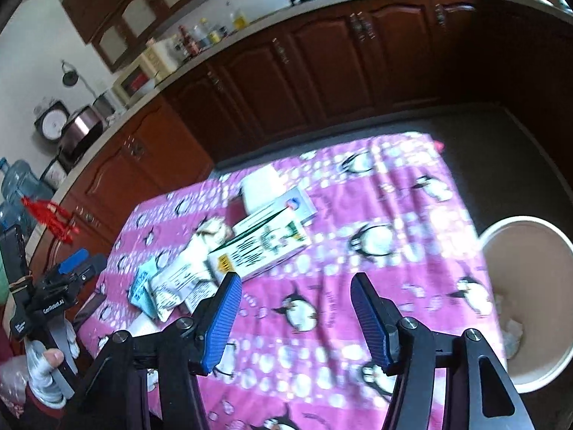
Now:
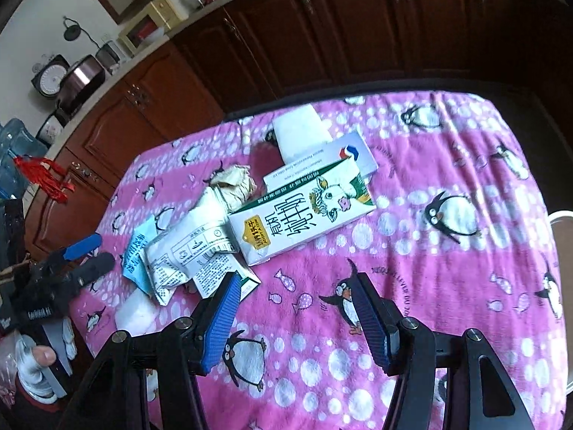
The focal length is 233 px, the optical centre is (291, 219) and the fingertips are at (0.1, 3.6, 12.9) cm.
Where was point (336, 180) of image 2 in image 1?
[277, 225]
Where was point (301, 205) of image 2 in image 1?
[254, 245]
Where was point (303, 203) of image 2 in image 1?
[256, 243]
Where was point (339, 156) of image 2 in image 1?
[284, 207]
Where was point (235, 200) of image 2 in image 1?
[213, 244]
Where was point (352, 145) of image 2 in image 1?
[296, 196]
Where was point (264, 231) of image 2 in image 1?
[231, 264]
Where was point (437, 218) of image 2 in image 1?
[359, 245]
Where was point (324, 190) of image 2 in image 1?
[269, 233]
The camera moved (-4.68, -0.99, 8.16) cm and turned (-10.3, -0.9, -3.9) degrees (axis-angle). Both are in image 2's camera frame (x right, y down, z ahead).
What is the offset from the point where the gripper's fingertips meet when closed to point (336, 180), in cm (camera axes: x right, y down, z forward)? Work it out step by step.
Same point in image 1: (277, 225)
Lens distortion: small
Without the rotation = (277, 225) rotated by (10.3, 0.9, 3.9) degrees = (282, 182)
Disparity in x = 282 - 336 = -54 px
Pixels from centre = 282 - 291 = -9 px
Depth = (focal length × move right - pixels from centre × move ahead) / disparity = (233 × (-4.68) - (-9) × 8.16) / (-54) = (-1090.44 - (-73.44)) / (-54) = -1017 / (-54) = 18.8 cm
Right of the camera = (x - centre x) × depth / focal length = (336 - 291) × 18.8 / 233 = 3.6 cm
Down from the camera = (y - centre y) × depth / focal length = (180 - 219) × 18.8 / 233 = -3.1 cm
Offset = (right, down, depth) - fingertips = (3.6, -3.1, 18.8) - (0.1, 3.6, 12.9) = (3.5, -6.7, 5.9) cm
Would closing now pinch that exact spot? no
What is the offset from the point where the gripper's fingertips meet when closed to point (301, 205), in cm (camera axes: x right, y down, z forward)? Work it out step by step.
Same point in image 1: (254, 245)
Lens distortion: small
Without the rotation = (254, 245) rotated by (10.3, 0.9, 3.9) degrees = (258, 201)
Disparity in x = 258 - 301 = -43 px
Pixels from centre = 258 - 291 = -33 px
Depth = (focal length × move right - pixels from centre × move ahead) / disparity = (233 × (-4.68) - (-33) × 8.16) / (-43) = (-1090.44 - (-269.28)) / (-43) = -821.16 / (-43) = 19.1 cm
Right of the camera = (x - centre x) × depth / focal length = (301 - 291) × 19.1 / 233 = 0.8 cm
Down from the camera = (y - centre y) × depth / focal length = (205 - 219) × 19.1 / 233 = -1.1 cm
Offset = (right, down, depth) - fingertips = (0.8, -1.1, 19.1) - (0.1, 3.6, 12.9) = (0.7, -4.7, 6.2) cm
Would closing now pinch that exact spot? no
